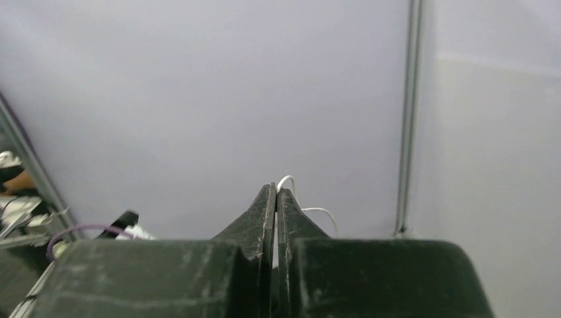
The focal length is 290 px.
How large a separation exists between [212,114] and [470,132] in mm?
633

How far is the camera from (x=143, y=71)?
2.262 feet

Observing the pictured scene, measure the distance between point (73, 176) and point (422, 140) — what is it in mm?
986

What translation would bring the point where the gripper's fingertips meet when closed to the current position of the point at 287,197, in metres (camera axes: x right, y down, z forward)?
(0.005, -0.001, -0.027)

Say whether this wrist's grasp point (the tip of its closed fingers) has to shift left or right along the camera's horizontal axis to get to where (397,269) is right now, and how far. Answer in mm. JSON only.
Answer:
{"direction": "right", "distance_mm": 16}

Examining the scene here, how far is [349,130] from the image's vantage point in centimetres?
85.1

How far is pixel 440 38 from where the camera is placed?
69.4 cm

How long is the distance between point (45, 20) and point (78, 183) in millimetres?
405

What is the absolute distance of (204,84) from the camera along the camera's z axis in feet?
2.384

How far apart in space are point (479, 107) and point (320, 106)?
37.5 cm

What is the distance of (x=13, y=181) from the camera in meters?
0.750

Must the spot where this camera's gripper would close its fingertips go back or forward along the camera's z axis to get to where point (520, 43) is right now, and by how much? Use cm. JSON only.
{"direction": "forward", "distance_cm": 36.2}

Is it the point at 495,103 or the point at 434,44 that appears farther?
the point at 434,44

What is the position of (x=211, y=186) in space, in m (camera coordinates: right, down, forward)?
(-0.211, 0.079, 0.853)

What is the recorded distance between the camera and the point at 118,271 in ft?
0.105

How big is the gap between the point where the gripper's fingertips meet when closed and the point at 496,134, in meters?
0.630

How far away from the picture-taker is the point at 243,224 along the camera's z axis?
0.093 metres

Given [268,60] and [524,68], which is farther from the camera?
[268,60]

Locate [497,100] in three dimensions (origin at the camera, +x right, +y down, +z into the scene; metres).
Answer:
(0.434, -0.120, 0.572)

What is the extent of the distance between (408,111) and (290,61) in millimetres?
386

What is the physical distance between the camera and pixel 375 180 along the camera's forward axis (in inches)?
37.24

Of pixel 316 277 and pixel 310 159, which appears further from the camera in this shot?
pixel 310 159

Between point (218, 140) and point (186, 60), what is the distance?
222 millimetres

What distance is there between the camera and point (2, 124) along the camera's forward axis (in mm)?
657

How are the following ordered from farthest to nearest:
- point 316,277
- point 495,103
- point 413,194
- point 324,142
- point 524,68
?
point 413,194
point 324,142
point 495,103
point 524,68
point 316,277

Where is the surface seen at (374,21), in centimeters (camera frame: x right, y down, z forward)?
(23.7, -35.6, 73.3)

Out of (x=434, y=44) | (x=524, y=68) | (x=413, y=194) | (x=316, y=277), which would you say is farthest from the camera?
(x=413, y=194)
